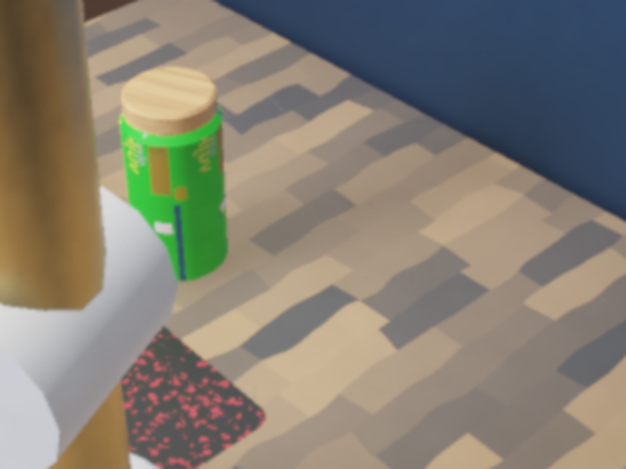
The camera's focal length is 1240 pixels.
- What is the depth value of the jar located at <176, 166>? Tell me briefly.
- Somewhere near 76.3 cm.
- How long would a straight line from the jar located at <176, 166> to the spot at <407, 338> be? Tell me briefly.
- Looks like 18.1 cm.
- depth from camera for the spot at <5, 139>
Tell me briefly.
- It's 43.4 cm away.
- Estimate how far from the lens the spot at <195, 463> is. Tell me briefly.
- Close to 70.6 cm.
- Any idea how far the spot at <49, 36> is from the spot at <534, 329>? Tell me briefly.
- roughly 45.9 cm
- Looking at this photo, is the spot at <407, 338> or the spot at <49, 36> farther from where the picture was taken? Tell me briefly.
- The spot at <407, 338>, it's more distant.
- Between the spot at <5, 139> and the spot at <453, 229>, how far is it? Tell me briefly.
- Close to 48.9 cm.
